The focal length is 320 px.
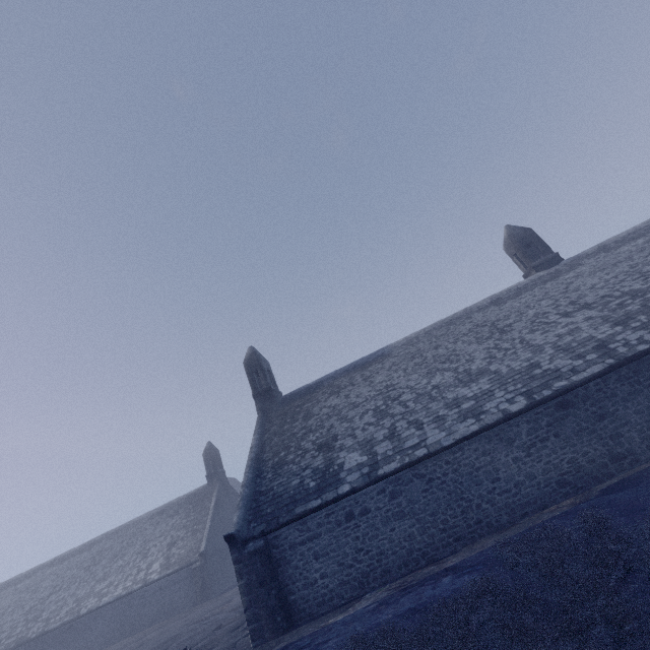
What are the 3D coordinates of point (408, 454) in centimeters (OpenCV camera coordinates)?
(302, 467, 1171)

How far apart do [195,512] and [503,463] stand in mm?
31034

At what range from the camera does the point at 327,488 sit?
39.4 ft

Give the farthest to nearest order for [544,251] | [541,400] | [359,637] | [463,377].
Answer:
[544,251]
[463,377]
[541,400]
[359,637]

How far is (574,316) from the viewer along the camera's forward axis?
47.8ft

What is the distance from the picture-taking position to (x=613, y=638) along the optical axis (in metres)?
4.15

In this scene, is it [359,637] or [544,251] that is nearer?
[359,637]

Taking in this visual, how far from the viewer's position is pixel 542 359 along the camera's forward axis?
42.7ft

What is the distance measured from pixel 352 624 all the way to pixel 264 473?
684 centimetres

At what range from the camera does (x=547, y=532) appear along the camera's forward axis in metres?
7.76

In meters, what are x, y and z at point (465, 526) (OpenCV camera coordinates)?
(4.55, 6.53, 10.52)

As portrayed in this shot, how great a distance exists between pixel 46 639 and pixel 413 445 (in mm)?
36864

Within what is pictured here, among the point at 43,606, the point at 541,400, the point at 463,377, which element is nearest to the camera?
the point at 541,400

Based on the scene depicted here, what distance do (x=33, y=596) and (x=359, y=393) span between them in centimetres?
4071

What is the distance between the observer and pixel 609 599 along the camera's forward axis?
4328 mm

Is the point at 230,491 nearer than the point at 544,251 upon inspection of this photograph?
No

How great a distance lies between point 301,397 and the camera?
62.3 feet

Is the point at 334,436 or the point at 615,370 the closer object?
the point at 615,370

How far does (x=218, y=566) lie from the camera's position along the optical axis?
27469 millimetres

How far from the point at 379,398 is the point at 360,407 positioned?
3.34 feet

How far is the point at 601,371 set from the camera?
11203 millimetres

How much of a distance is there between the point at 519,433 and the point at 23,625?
43.7 meters

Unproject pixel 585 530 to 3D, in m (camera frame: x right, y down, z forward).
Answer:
(5.91, 4.66, 7.37)
